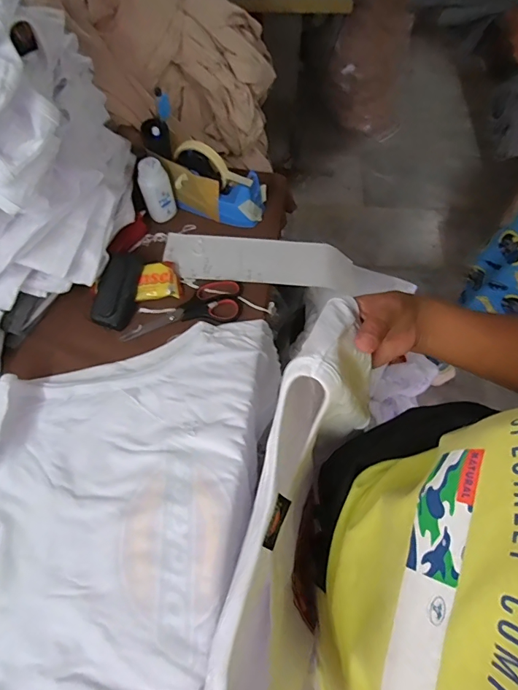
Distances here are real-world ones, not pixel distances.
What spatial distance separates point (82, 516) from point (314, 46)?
5.859ft

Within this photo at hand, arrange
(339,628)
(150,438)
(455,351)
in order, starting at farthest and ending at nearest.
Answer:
(150,438), (455,351), (339,628)

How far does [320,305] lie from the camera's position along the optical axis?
36.71 inches

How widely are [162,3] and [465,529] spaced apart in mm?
765

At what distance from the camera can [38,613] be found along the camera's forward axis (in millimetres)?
455

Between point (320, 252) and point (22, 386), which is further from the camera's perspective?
point (320, 252)

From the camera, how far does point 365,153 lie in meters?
1.826

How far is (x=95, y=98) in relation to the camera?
0.556 m

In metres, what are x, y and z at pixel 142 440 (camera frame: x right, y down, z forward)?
(-0.149, 0.122, 0.531)

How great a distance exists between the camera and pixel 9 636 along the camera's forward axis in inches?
17.64

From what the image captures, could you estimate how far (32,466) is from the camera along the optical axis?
1.690 feet

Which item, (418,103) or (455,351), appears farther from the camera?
(418,103)

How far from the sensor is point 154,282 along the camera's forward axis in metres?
0.609

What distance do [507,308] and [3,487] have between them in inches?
43.13

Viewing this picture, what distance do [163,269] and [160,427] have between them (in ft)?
0.760

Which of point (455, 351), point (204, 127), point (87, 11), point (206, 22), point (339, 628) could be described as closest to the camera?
point (339, 628)

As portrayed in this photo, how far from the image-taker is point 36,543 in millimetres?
481

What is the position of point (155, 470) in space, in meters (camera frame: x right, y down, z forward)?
(-0.128, 0.155, 0.517)

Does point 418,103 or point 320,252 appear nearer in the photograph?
point 320,252

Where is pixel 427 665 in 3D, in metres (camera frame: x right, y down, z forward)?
(0.084, 0.161, 0.209)

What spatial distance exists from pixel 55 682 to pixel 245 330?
0.448 meters

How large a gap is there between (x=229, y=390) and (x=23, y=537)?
29.6 centimetres

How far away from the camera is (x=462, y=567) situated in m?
0.221
